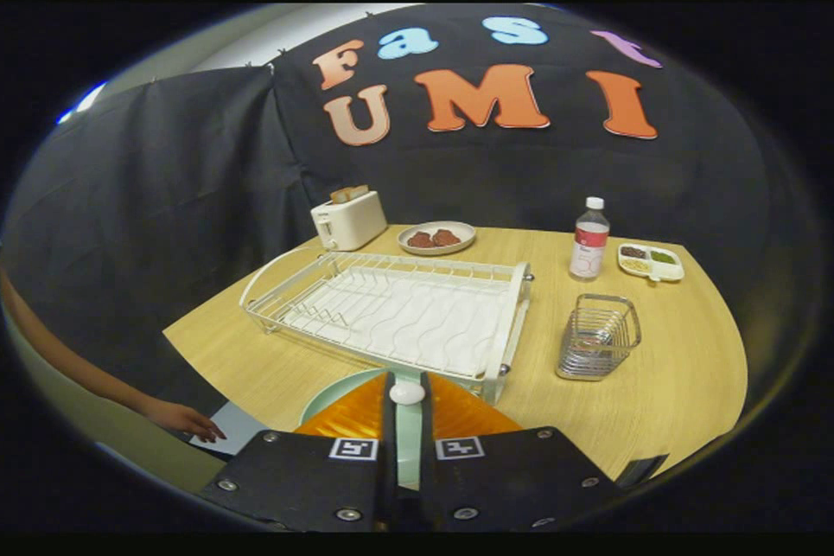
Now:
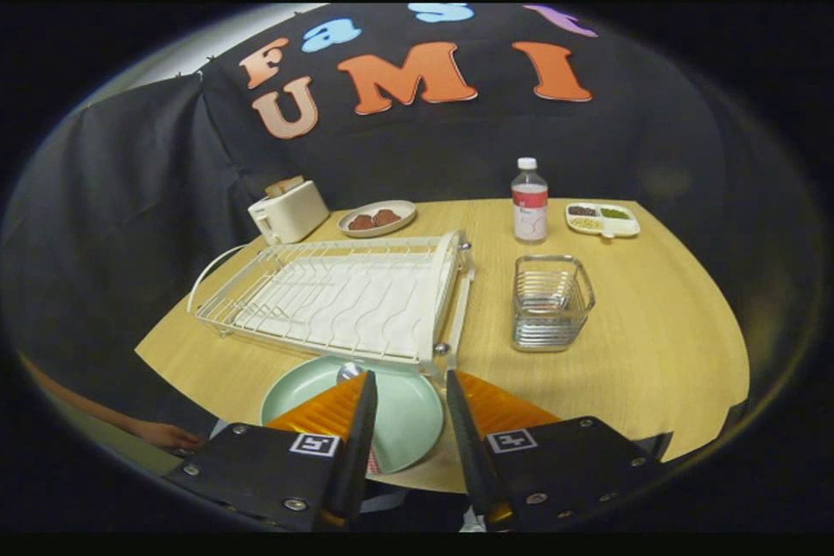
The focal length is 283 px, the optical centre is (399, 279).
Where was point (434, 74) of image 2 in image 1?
[509, 98]
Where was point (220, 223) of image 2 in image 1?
[274, 220]
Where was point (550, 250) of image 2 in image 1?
[603, 288]
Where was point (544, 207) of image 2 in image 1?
[602, 246]
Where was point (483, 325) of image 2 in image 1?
[532, 353]
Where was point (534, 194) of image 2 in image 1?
[596, 233]
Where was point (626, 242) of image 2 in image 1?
[669, 286]
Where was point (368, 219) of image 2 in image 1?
[427, 237]
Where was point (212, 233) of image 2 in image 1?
[264, 228]
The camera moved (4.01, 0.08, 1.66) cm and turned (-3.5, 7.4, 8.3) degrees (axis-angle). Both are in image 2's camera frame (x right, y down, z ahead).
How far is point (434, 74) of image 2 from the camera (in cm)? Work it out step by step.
In image 1: (509, 98)
Lens distortion: too large to triangulate
Estimated depth ≈ 55.2 cm
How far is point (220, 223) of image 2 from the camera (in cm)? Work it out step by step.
In image 1: (274, 220)
Lens distortion: too large to triangulate
Estimated depth ≈ 102.5 cm
